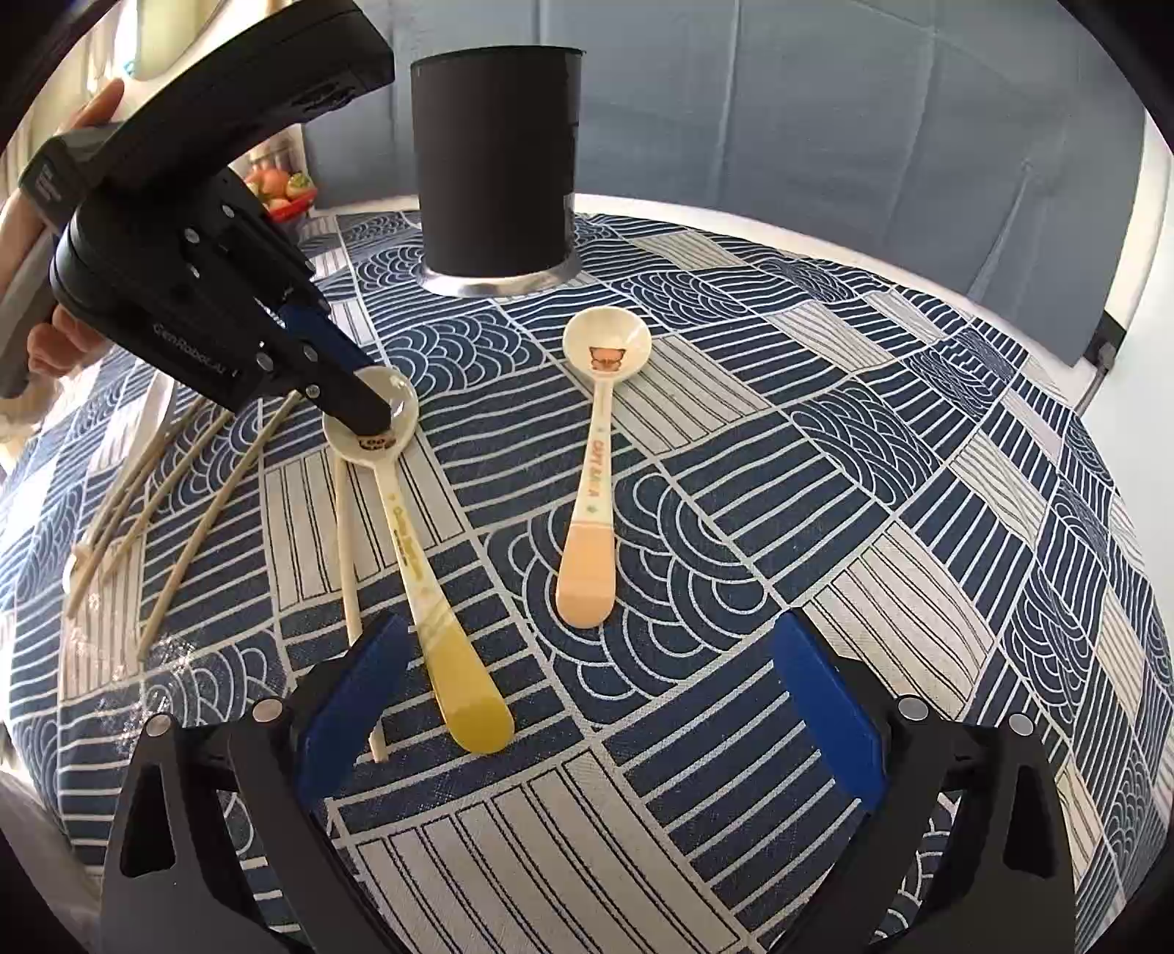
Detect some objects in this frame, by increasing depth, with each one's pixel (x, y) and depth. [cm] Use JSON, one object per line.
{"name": "wooden chopstick", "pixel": [378, 748], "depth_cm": 9.8}
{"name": "black cylindrical container", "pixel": [495, 128], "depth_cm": 18.6}
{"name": "white spoon", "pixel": [609, 346], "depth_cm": 21.5}

